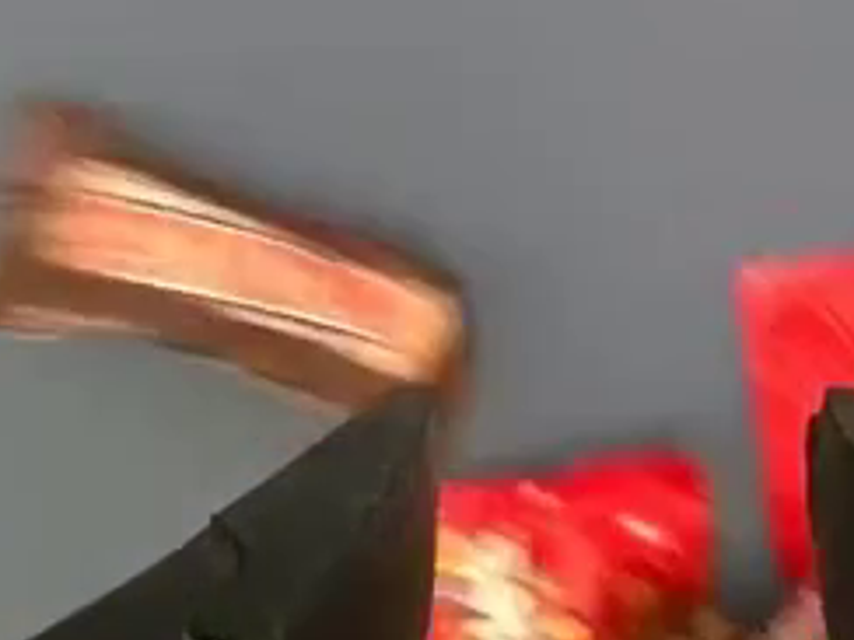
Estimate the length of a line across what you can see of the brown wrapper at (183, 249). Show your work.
Physical size ≈ 8.8 cm
Opposite edges: (0, 207), (460, 314)
Apparent size = √((460 − 0)² + (314 − 207)²) = 472 px
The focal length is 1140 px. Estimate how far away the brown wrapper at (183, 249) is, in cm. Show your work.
Depth = focal length × physical size ÷ apparent size = 1140 × 8.8 ÷ 472 = 21.3 cm
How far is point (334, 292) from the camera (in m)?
0.21
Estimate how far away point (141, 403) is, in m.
0.24
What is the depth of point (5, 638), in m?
0.25
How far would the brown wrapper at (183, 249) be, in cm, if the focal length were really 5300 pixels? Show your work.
Depth = focal length × physical size ÷ apparent size = 5300 × 8.8 ÷ 472 = 98.8 cm
